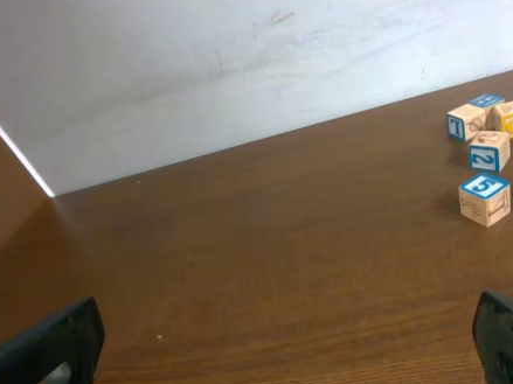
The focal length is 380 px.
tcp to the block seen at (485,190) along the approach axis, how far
Something like 213mm.
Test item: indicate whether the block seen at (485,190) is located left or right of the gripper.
Confirmed: right.
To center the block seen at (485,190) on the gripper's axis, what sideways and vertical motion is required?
The gripper should go 165mm right and 76mm down.
